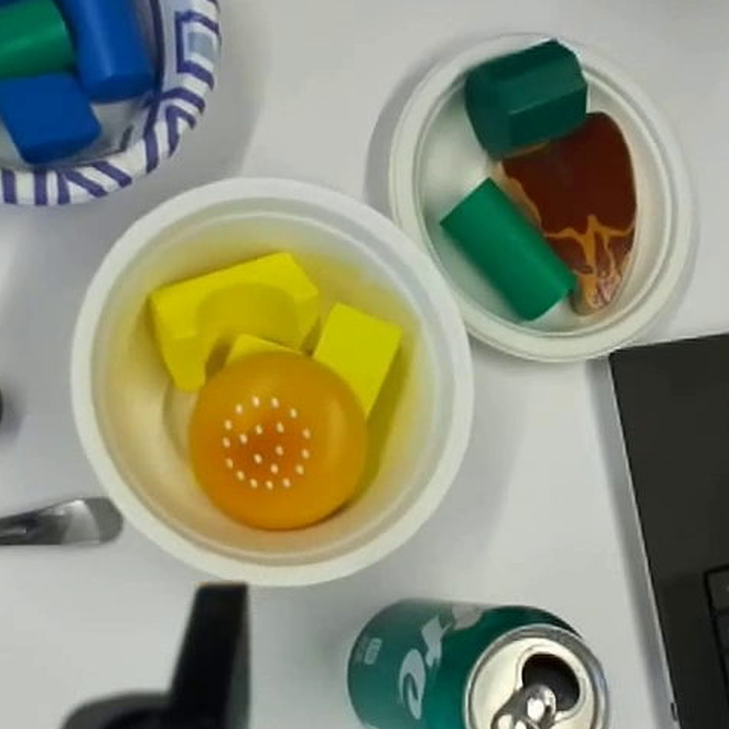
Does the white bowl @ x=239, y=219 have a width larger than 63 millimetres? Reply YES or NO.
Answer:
YES
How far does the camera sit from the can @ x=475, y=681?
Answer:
367 millimetres
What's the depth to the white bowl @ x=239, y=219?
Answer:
418 millimetres
